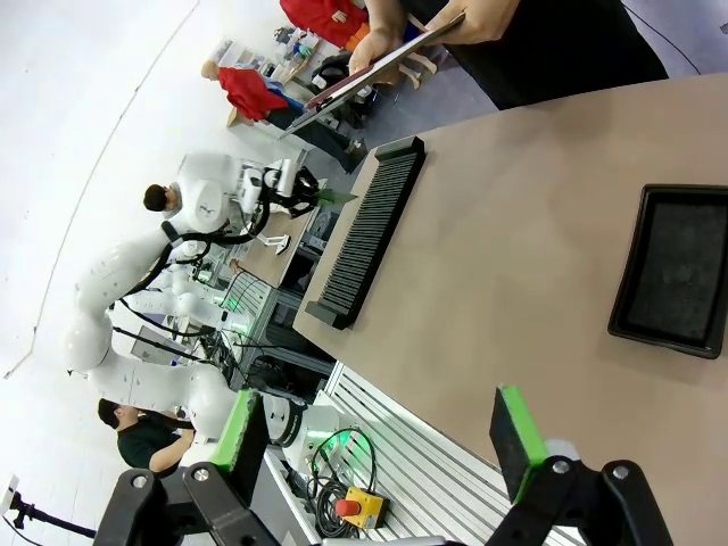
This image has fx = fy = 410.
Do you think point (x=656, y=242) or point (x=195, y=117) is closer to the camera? point (x=656, y=242)
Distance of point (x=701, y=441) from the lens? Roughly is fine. 0.27 meters
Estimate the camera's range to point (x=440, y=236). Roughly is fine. 0.77 meters
